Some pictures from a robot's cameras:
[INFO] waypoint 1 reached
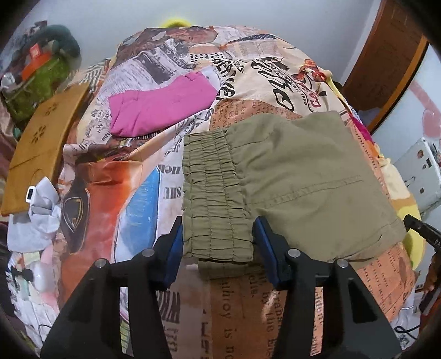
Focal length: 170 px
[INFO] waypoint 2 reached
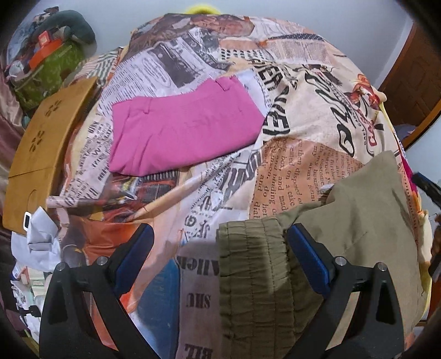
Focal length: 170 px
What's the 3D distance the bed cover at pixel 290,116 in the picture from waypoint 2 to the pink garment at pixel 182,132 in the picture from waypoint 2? It comes to 16.3 centimetres.
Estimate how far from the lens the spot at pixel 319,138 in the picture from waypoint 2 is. Roughly 20.1 centimetres from the viewpoint.
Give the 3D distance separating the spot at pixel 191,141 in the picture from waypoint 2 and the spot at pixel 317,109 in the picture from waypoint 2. Roughly 20.3 centimetres in a straight line.
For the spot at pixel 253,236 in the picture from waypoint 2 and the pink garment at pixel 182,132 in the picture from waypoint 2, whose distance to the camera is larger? The farther one is the pink garment at pixel 182,132 in the picture from waypoint 2.
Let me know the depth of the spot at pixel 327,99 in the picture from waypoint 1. 36.3 centimetres.
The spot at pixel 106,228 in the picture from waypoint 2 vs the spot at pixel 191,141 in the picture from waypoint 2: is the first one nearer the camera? yes
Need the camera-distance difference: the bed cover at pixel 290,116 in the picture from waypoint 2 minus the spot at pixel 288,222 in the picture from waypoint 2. Estimated 9.4 centimetres.
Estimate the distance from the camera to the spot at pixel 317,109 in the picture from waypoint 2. The depth is 22.0 centimetres.
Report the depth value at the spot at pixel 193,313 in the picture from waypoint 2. The camera is 11.8 centimetres from the spot at pixel 193,313 in the picture from waypoint 2.
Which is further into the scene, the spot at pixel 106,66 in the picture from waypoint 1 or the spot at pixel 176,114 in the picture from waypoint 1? That's the spot at pixel 106,66 in the picture from waypoint 1.
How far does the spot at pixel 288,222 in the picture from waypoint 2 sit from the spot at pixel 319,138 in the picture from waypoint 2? It comes to 14.1 centimetres.
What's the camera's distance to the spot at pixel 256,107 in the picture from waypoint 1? It's 30.0 centimetres away.
